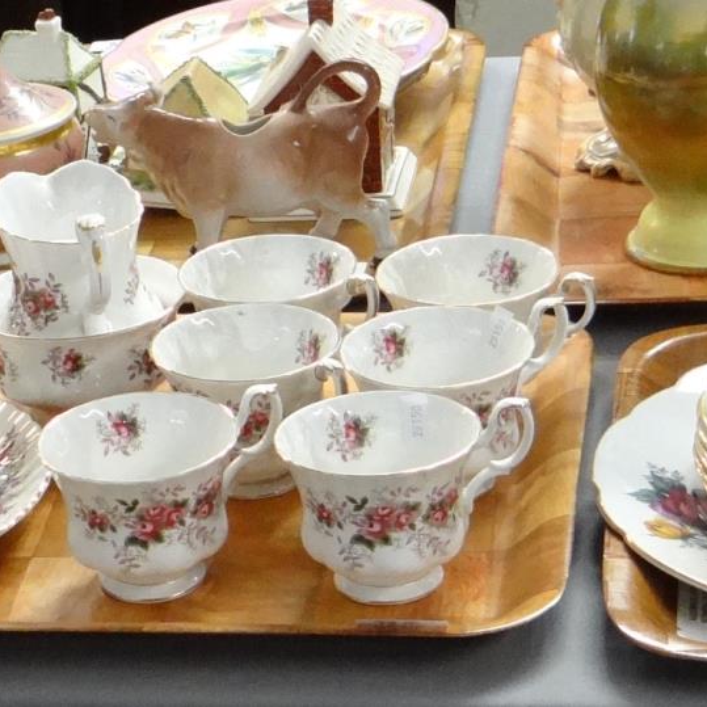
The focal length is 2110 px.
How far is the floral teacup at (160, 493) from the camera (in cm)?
107.5
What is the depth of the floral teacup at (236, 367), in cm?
124.0
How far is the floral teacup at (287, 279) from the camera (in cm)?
138.5
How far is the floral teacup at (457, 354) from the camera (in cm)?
122.5
